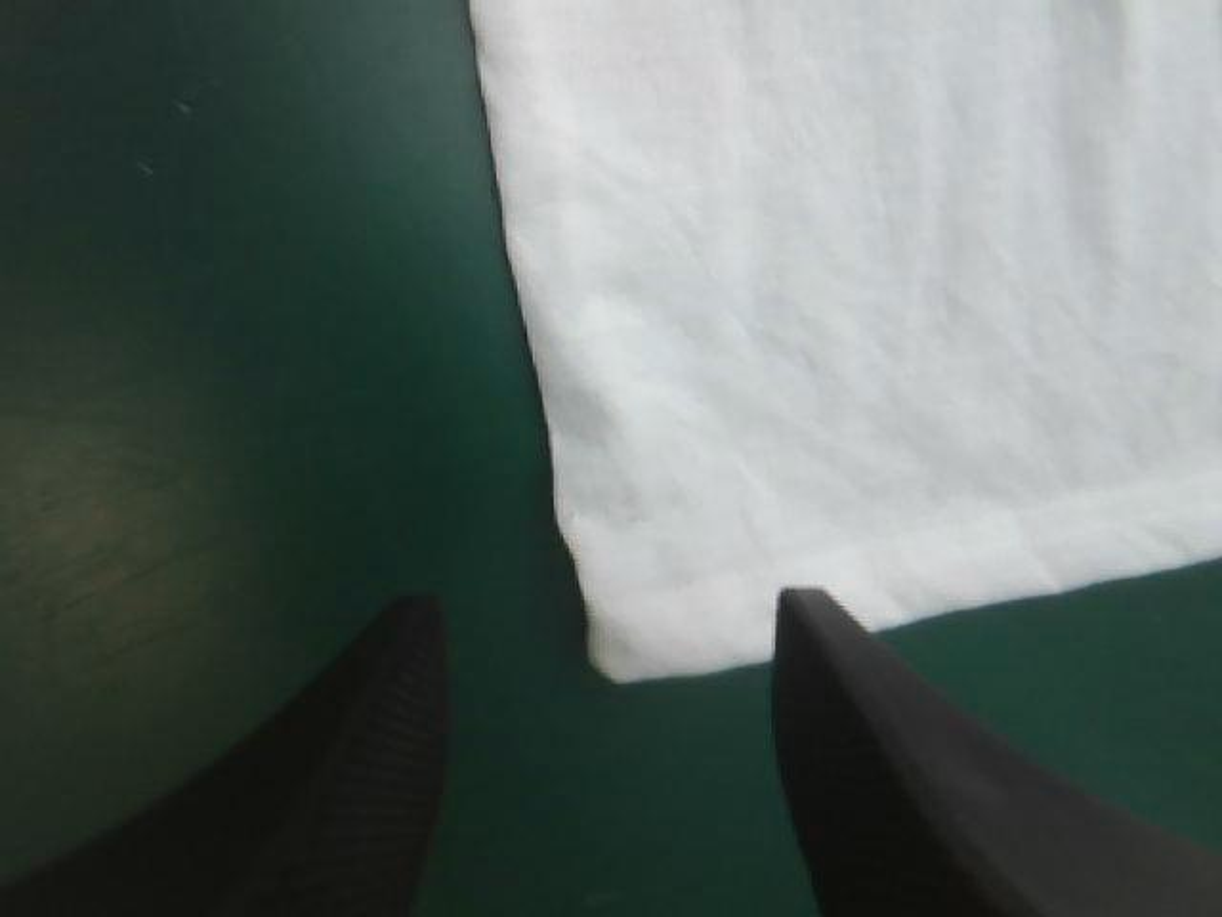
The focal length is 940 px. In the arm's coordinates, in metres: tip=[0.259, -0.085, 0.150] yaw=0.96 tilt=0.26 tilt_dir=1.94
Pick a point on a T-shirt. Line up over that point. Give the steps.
T-shirt: at (860, 287)
Going straight down, the gripper lands at: (558, 517)
Error right in the image ≈ 0.064 m
Error up in the image ≈ 0.043 m
Image right, in the arm's axes = (cos(yaw), sin(yaw)) = (cos(0.96), sin(0.96)) = (0.574, 0.819)
Image up, in the arm's axes = (-sin(yaw), cos(yaw)) = (-0.819, 0.574)
Move = error right · image right + error up · image up = 0.064 · (0.574, 0.819) + 0.043 · (-0.819, 0.574) = (0.002, 0.077) m
New position = tip + move = (0.259, -0.085) + (0.002, 0.077) = (0.261, -0.008) m
Length of the move = √(0.002² + 0.077²) = 0.077 m
Already lined up (within 0.02 m)? 0.077 ≥ 0.02, so no
